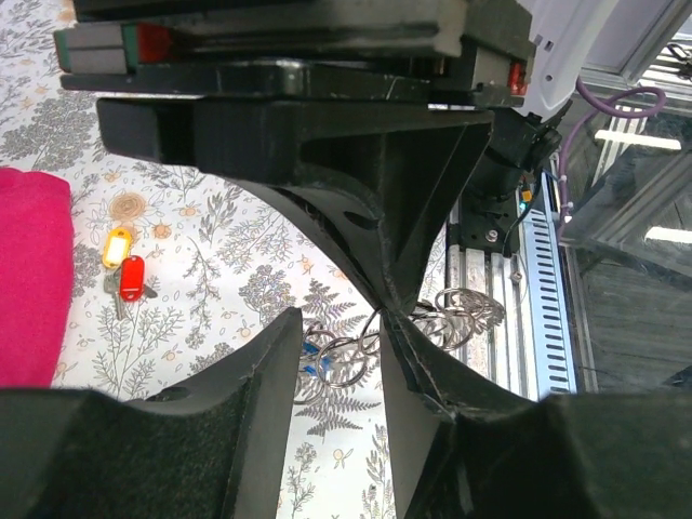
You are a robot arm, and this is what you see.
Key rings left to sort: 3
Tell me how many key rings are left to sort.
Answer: 3 key rings
Tell me the depth offset from the red tag seen at (132, 279) to the spot at (66, 141).
Answer: approximately 9.6 centimetres
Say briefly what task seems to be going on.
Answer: Handling a bunch of metal rings and keys
How distant is the pink cloth seen at (27, 281) from the red tag seen at (132, 279)?
Answer: approximately 9.4 centimetres
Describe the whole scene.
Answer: Black robot grippers are close to a cluster of metal rings above a table covered in a white cloth printed with plants and flowers. Keys with a yellow tag and a red tag lie to the left, near a bright pinkish-red cloth. On the right are metal rails, a purple cable and a glossy dark surface.
Could you estimate how far the pink cloth seen at (27, 281) is from the camera?
Answer: approximately 40.1 centimetres
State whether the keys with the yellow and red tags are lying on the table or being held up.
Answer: Lying on the table
